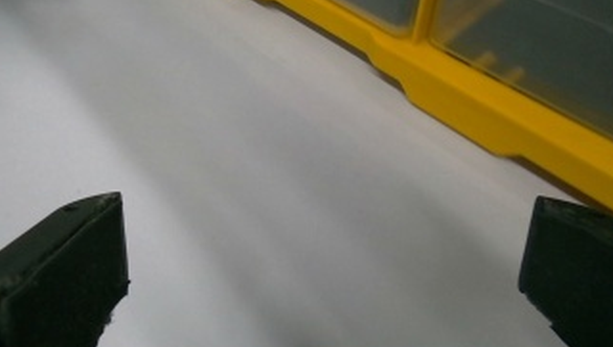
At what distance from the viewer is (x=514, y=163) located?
186mm

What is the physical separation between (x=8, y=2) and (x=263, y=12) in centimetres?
18.8

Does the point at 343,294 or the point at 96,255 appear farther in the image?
the point at 343,294

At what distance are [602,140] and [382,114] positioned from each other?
8.7 centimetres

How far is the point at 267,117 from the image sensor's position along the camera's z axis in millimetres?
206

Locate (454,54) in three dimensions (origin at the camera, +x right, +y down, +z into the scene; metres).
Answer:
(0.067, -0.054, 0.192)

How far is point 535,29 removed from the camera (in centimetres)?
16.0

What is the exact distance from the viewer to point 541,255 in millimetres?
84

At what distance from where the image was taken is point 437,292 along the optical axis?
15.2 cm

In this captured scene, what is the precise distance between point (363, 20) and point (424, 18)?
1.26 inches

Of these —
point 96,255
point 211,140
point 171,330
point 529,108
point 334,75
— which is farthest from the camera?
point 334,75

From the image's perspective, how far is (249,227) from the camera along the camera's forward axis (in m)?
0.171

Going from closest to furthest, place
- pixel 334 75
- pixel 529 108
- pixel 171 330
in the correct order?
pixel 171 330
pixel 529 108
pixel 334 75

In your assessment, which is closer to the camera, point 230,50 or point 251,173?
point 251,173

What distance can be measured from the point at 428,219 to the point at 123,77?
179mm

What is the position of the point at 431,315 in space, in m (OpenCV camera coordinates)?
(0.044, 0.050, 0.148)

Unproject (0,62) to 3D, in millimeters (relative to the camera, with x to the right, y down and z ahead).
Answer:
(-188, -68, 244)

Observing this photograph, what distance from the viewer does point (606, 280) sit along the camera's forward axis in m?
0.072

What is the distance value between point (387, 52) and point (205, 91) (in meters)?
0.095

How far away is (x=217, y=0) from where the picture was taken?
0.883 feet

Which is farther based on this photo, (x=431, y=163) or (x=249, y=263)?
(x=431, y=163)

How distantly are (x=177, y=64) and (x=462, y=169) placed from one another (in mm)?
162

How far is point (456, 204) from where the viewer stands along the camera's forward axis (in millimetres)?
173
